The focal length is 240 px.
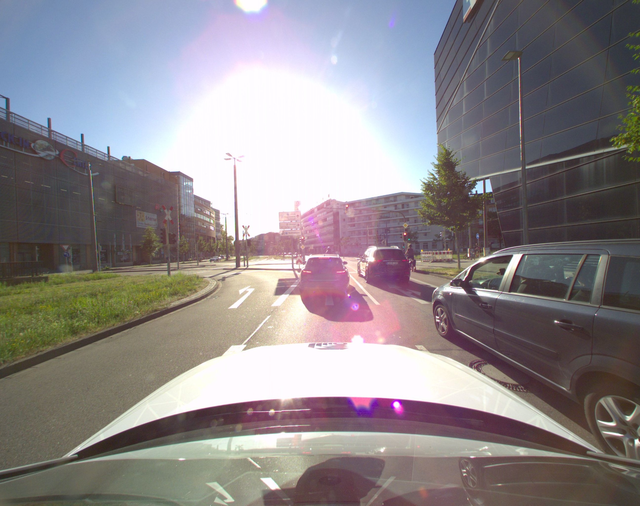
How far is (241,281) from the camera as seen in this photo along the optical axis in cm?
1375

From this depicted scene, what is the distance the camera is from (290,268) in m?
20.0

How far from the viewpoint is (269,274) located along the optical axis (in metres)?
16.7

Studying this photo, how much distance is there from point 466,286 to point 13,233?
57169mm

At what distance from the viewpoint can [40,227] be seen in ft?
125

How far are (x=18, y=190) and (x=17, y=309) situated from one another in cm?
4764

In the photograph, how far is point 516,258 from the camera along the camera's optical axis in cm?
282

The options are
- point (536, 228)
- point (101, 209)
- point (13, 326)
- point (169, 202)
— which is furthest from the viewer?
point (169, 202)

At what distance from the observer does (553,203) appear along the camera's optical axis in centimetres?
1254

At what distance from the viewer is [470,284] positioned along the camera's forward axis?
3.73 meters

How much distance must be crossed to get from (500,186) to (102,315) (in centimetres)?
2115

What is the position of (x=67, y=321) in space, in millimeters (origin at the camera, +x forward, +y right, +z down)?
(5036, -5405, 1458)

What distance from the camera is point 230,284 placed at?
1277 centimetres

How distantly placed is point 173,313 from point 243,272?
13043 millimetres

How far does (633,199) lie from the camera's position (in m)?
9.25

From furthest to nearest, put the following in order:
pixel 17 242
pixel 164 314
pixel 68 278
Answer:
pixel 17 242, pixel 68 278, pixel 164 314

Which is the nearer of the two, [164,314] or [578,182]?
[164,314]

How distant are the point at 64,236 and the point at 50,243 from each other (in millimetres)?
2207

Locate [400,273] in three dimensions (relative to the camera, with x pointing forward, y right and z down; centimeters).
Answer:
(1075, 341, 95)

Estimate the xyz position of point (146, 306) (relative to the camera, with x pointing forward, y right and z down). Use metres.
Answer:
(6.66, -4.96, 1.50)

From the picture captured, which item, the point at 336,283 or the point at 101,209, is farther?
the point at 101,209

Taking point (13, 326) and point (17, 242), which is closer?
point (13, 326)

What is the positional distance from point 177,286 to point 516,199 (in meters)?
19.0
